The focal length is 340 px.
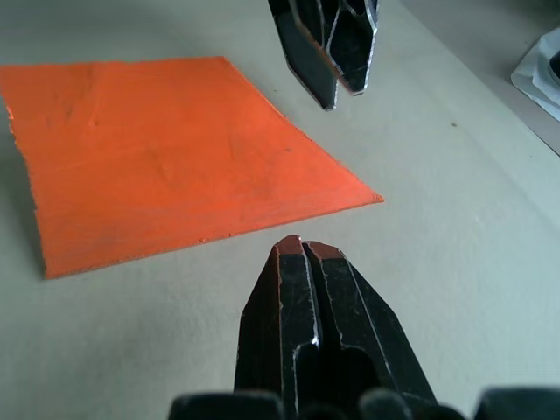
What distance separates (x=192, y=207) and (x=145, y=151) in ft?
0.111

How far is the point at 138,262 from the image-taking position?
4.80 inches

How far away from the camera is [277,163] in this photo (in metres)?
0.165

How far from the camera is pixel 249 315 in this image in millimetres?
70

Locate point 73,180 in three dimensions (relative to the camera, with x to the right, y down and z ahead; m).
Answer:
(-0.081, -0.011, 0.133)

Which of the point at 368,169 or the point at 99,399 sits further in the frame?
the point at 368,169

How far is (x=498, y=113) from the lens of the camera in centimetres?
23.6

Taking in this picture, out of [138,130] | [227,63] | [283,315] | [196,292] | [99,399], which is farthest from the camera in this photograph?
[227,63]

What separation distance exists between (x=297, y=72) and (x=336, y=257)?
0.372 ft

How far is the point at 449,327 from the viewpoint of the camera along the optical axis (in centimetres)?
13.4

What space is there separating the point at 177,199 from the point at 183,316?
4.8 cm

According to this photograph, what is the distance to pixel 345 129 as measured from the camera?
0.184 meters

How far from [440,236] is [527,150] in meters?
0.117

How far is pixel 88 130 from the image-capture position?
145mm

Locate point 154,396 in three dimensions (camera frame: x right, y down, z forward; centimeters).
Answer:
(-3.8, 5.6, 10.1)

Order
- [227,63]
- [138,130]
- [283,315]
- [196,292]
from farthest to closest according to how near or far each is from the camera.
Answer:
[227,63]
[138,130]
[196,292]
[283,315]

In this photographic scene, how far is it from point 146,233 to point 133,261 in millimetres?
12

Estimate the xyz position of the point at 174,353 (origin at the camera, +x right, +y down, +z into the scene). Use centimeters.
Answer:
(-3.4, 4.7, 10.9)

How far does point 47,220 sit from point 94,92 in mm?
68

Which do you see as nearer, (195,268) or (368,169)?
(195,268)

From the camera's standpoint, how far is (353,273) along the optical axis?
0.076 metres

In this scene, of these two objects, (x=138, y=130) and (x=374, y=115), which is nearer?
(x=138, y=130)

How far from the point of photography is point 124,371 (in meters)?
0.103
